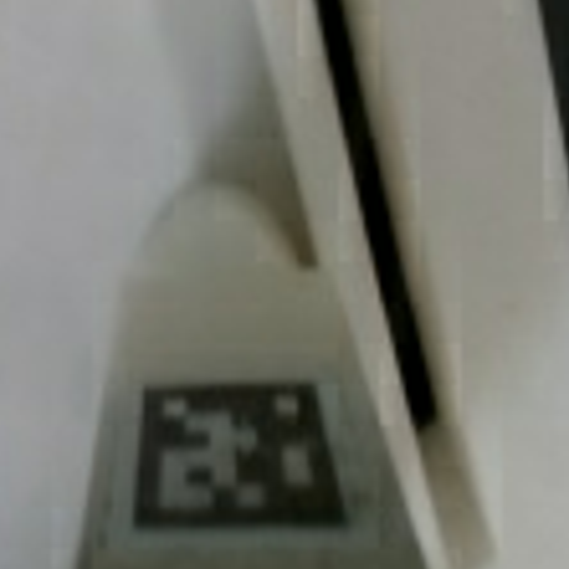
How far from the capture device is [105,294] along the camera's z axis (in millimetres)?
139

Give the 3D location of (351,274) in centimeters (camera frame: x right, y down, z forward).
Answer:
(0.9, -0.1, 11.6)

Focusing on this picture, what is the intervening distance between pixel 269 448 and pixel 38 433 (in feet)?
0.26

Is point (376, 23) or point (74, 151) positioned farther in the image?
point (74, 151)

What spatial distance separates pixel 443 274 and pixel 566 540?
32mm

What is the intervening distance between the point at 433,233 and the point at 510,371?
0.02m

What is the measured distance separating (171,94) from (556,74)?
66mm

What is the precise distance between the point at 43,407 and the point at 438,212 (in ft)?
0.23

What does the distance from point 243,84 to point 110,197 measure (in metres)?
0.03

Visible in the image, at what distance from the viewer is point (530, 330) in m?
0.12

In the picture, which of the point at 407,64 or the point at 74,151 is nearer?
the point at 407,64

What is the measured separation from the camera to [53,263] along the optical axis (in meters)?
0.14

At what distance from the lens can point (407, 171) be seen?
0.382 feet

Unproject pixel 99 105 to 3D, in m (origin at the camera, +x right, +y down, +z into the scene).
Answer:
(-0.031, -0.017, 0.133)

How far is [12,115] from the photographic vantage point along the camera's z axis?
0.13m

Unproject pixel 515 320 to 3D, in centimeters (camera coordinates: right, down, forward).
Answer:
(3.3, 0.3, 12.2)

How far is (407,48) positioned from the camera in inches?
4.44

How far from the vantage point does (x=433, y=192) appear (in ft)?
0.38

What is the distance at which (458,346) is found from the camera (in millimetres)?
122

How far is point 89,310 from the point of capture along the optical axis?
0.14m

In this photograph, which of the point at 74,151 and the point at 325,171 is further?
the point at 74,151
